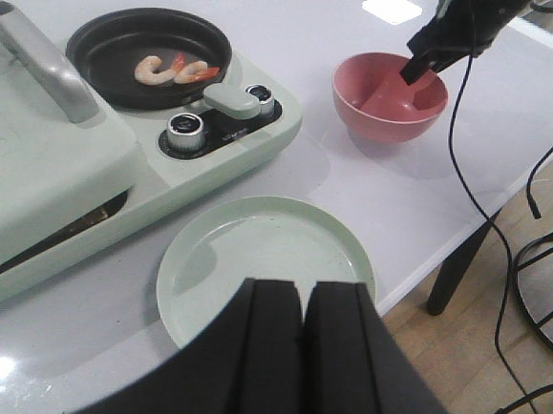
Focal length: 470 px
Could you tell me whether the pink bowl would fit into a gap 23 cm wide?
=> yes
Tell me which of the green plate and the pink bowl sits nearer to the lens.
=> the green plate
